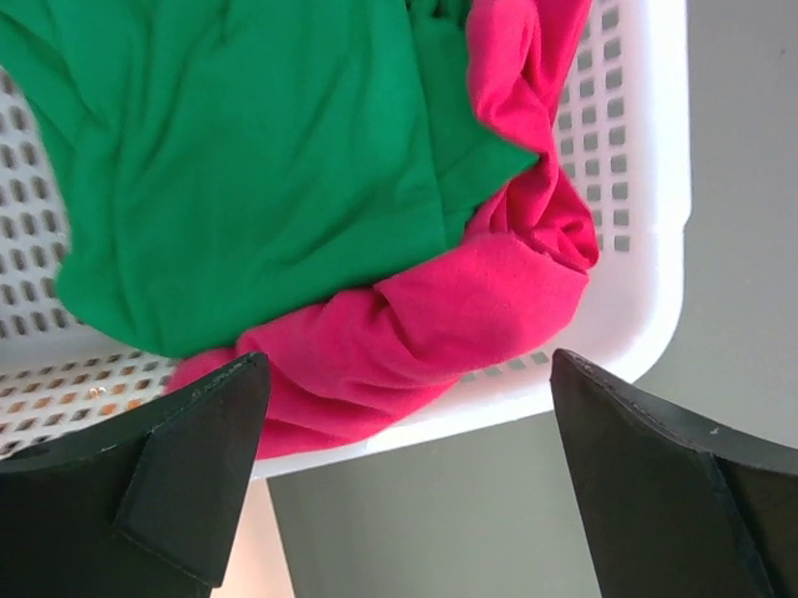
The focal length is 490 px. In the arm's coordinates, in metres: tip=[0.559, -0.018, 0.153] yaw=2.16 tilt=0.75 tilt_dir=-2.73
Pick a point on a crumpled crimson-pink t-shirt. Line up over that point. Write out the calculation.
Crumpled crimson-pink t-shirt: pixel (437, 323)
Spot straight below the gripper: (396, 342)
Error right in the picture ≈ 0.016 m
Error up in the picture ≈ 0.005 m
Picture right, in the arm's axes = (cos(yaw), sin(yaw)) = (cos(2.16), sin(2.16)) = (-0.556, 0.831)
Picture up, in the arm's axes = (-sin(yaw), cos(yaw)) = (-0.831, -0.556)
Move = error right × picture right + error up × picture up = 0.016 × (-0.556, 0.831) + 0.005 × (-0.831, -0.556) = (-0.013, 0.011) m
Target = tip + move = (0.559, -0.018) + (-0.013, 0.011) = (0.546, -0.007) m
Distance to move = √((-0.013)² + 0.011²) = 0.017 m
Lined up before moving (within 0.02 m)? 0.017 < 0.02, so yes
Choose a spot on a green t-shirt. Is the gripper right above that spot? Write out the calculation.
Green t-shirt: pixel (251, 163)
Spot straight below the gripper: (396, 342)
Error right in the picture ≈ -0.056 m
Error up in the picture ≈ 0.070 m
Picture right, in the arm's axes = (cos(yaw), sin(yaw)) = (cos(2.16), sin(2.16)) = (-0.556, 0.831)
Picture up, in the arm's axes = (-sin(yaw), cos(yaw)) = (-0.831, -0.556)
Move = error right × picture right + error up × picture up = -0.056 × (-0.556, 0.831) + 0.070 × (-0.831, -0.556) = (-0.027, -0.085) m
Target = tip + move = (0.559, -0.018) + (-0.027, -0.085) = (0.532, -0.103) m
Distance to move = √((-0.027)² + (-0.085)²) = 0.089 m
Lined up (within 0.02 m)? 0.089 ≥ 0.02, so no
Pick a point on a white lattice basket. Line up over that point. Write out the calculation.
White lattice basket: pixel (647, 187)
Spot straight below the gripper: (396, 342)
Error right in the picture ≈ 0.094 m
Error up in the picture ≈ 0.055 m
Picture right, in the arm's axes = (cos(yaw), sin(yaw)) = (cos(2.16), sin(2.16)) = (-0.556, 0.831)
Picture up, in the arm's axes = (-sin(yaw), cos(yaw)) = (-0.831, -0.556)
Move = error right × picture right + error up × picture up = 0.094 × (-0.556, 0.831) + 0.055 × (-0.831, -0.556) = (-0.098, 0.048) m
Target = tip + move = (0.559, -0.018) + (-0.098, 0.048) = (0.461, 0.030) m
Distance to move = √((-0.098)² + 0.048²) = 0.109 m
Lined up before moving (within 0.02 m)? 0.109 ≥ 0.02, so no
